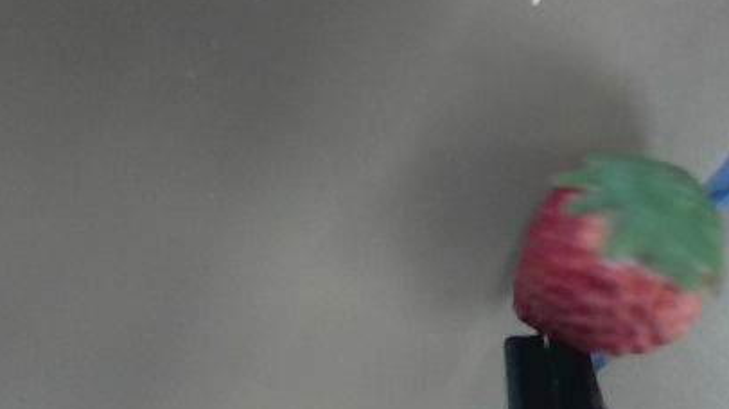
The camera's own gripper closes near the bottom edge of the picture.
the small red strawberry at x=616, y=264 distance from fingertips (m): 0.037
